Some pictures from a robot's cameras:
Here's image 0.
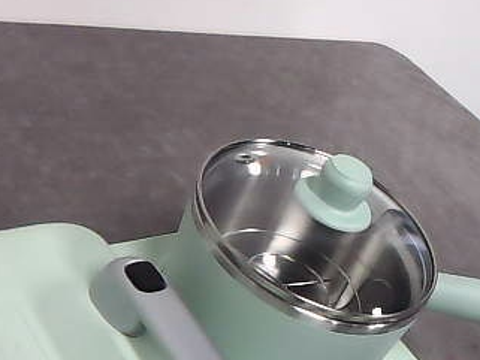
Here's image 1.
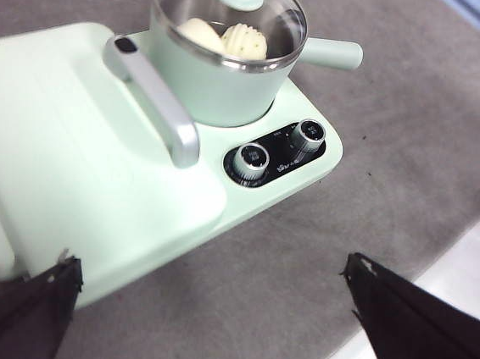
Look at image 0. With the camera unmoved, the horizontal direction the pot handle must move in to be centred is left.
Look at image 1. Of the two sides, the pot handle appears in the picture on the right.
